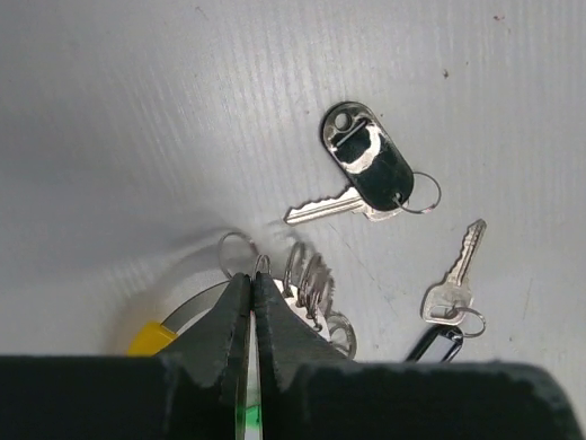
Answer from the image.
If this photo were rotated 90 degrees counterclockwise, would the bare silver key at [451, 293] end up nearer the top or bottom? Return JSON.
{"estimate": "top"}
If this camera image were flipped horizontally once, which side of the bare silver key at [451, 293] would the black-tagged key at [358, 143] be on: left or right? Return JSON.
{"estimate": "right"}
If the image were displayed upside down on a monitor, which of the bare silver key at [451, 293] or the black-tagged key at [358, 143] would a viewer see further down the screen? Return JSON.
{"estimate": "the black-tagged key"}
